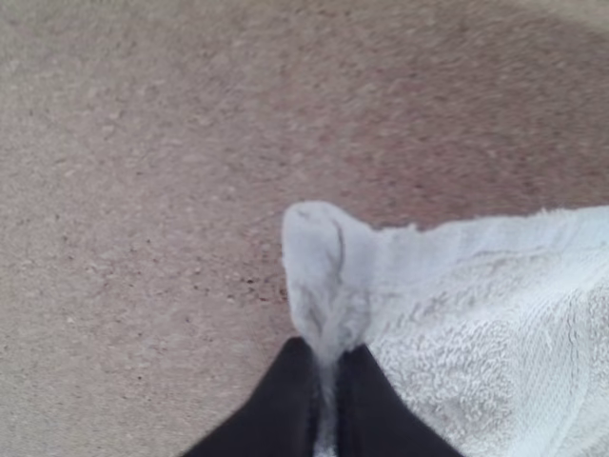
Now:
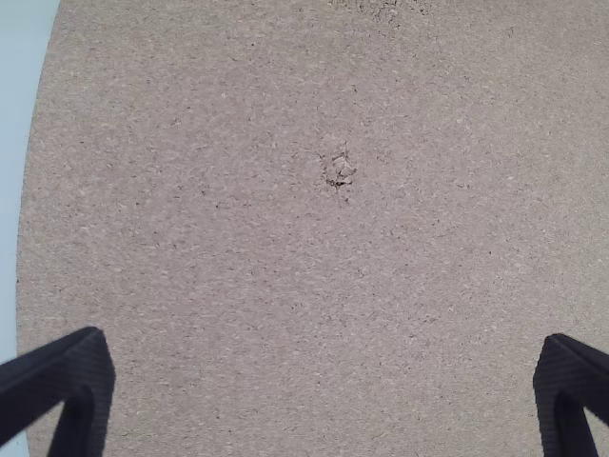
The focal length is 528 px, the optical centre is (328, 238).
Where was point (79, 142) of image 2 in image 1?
out of view
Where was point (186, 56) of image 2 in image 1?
[69, 398]
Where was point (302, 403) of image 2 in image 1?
out of view
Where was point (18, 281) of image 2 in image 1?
out of view
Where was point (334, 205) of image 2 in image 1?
out of view
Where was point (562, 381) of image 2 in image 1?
on the gripper
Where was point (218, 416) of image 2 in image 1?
out of view
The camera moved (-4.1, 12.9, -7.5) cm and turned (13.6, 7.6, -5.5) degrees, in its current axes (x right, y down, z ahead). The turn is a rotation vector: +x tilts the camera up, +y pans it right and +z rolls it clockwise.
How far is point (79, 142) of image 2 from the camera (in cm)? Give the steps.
Match in image 1: out of view, so can't triangulate
Depth ≈ 16.9 cm
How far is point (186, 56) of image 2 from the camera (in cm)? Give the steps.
Match in image 1: (69, 398)
Lens distortion: too large to triangulate
Depth ≈ 17.5 cm
